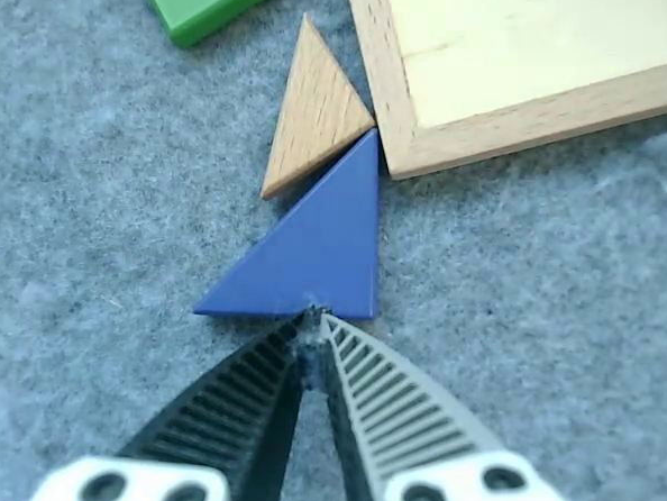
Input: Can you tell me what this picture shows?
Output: It shows my gripper's tips at a blue triangular piece, with a plain wood triangle, part of a green piece and the corner of a wooden frame nearby on a blue-grey surface.
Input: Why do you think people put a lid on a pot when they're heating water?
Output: A lid keeps the heat in, so the water boils faster.
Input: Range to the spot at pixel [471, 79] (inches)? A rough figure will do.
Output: about 5 inches
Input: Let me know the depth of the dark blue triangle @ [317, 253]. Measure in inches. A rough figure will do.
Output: about 5 inches
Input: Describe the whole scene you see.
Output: My two ribbed gripper fingers reach in from the bottom, with their tips together at the lower edge of a blue triangle. A plain wood triangle lies against its long side, and the corner of a wood-framed tray or board is at the upper right. Part of a green piece shows at the top, and everything rests on a fuzzy blue-grey surface.
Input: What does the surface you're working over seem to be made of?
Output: Felt or a similar fabric
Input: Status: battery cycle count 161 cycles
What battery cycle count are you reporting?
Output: 161 cycles
